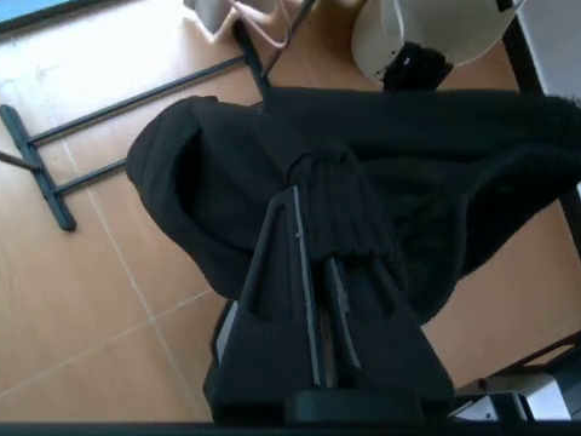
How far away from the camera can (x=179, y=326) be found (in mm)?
1225

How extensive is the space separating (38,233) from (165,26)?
0.756 metres

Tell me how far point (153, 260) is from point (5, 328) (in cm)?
44.9

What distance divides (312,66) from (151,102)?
0.566 m

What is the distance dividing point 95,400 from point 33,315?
0.309 metres

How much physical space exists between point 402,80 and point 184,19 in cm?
72.3

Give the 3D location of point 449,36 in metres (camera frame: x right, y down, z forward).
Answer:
(0.564, -0.644, 1.419)

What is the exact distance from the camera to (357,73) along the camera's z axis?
4.732 ft

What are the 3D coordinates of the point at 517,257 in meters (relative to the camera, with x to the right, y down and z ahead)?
(0.896, 0.156, 1.587)

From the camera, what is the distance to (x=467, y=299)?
60.19 inches

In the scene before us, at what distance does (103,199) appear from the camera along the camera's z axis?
119.7cm

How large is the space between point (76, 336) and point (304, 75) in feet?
3.658

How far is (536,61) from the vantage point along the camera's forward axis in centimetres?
155.4

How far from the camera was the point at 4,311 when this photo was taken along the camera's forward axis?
1.111 meters

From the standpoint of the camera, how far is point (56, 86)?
1.169 metres

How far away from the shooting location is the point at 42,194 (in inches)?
44.44

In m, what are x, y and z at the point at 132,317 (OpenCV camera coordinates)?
(-0.486, 0.306, 1.195)

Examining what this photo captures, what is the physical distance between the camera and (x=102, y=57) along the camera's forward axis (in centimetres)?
120.5
